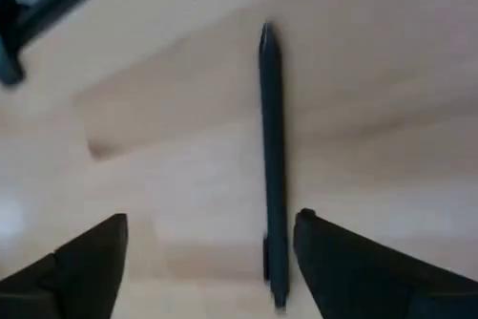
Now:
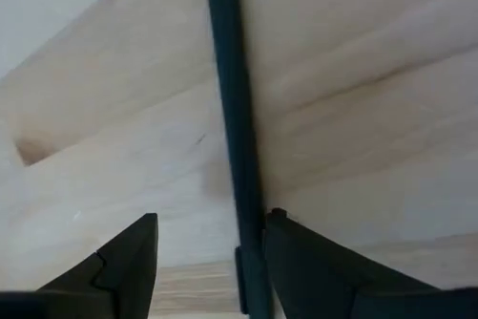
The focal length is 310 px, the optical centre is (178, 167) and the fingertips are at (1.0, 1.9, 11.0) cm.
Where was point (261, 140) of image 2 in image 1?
[290, 158]
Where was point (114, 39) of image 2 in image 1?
[180, 76]
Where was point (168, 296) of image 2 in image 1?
[201, 268]
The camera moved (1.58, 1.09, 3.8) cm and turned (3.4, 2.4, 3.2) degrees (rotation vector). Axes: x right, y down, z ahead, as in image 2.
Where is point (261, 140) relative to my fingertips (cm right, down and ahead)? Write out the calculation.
In image 1: (290, 158)
Lens distortion: small
Corrected for the turn = (290, 158) rotated by (-3.4, -2.4, -3.2) degrees = (275, 171)
Shift in y = 171 − 140 = 31 px
Pixels from centre = 171 − 167 = 4 px
Depth = (focal length × move down − pixels from centre × move ahead) ÷ shift = (310 × 1.09 − 4 × 3.8) ÷ 31 = (337.9 − 15.2) ÷ 31 = 322.7 ÷ 31 = 10.4 cm
Right of the camera = (x − centre x) × depth ÷ focal length = (261 − 178) × 10.4 ÷ 310 = 2.8 cm
Down from the camera = (y − centre y) × depth ÷ focal length = (140 − 167) × 10.4 ÷ 310 = -0.9 cm
From the fingertips = (right, down, depth) − fingertips = (2.8, -0.9, 10.4) − (1.0, 1.9, 11.0) = (1.8, -2.8, -0.6) cm
Would the fingertips close on that exact spot? no
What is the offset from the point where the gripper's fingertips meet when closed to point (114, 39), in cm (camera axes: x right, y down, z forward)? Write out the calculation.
In image 1: (180, 76)
Lens distortion: small
Corrected for the turn = (180, 76) rotated by (-3.4, -2.4, -3.2) degrees = (163, 96)
Shift in y = 96 − 39 = 57 px
Pixels from centre = 96 − 167 = -71 px
Depth = (focal length × move down − pixels from centre × move ahead) ÷ shift = (310 × 1.09 − (-71) × 3.8) ÷ 57 = (337.9 − (-269.8)) ÷ 57 = 607.7 ÷ 57 = 10.7 cm
Right of the camera = (x − centre x) × depth ÷ focal length = (114 − 178) × 10.7 ÷ 310 = -2.2 cm
Down from the camera = (y − centre y) × depth ÷ focal length = (39 − 167) × 10.7 ÷ 310 = -4.4 cm
From the fingertips = (right, down, depth) − fingertips = (-2.2, -4.4, 10.7) − (1.0, 1.9, 11.0) = (-3.2, -6.3, -0.3) cm
Would the fingertips close on that exact spot? no
